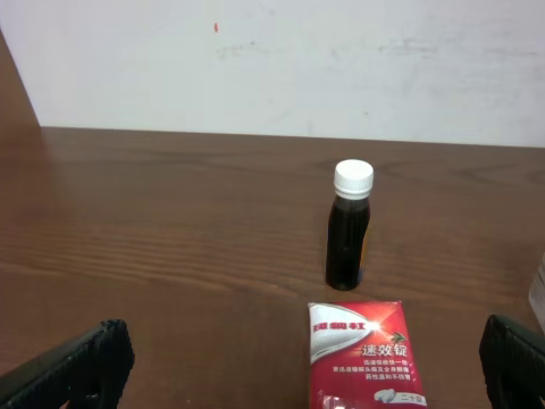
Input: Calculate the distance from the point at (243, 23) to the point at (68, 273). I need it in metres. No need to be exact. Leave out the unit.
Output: 0.40
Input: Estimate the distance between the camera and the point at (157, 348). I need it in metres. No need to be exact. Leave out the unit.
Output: 0.29
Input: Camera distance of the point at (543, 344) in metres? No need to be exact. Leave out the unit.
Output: 0.07
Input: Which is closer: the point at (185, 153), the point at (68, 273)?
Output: point at (68, 273)
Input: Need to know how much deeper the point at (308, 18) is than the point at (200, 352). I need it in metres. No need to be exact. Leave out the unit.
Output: 0.23
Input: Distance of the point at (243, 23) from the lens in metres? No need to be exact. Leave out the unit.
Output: 0.53
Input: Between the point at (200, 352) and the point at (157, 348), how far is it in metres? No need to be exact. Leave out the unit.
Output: 0.03
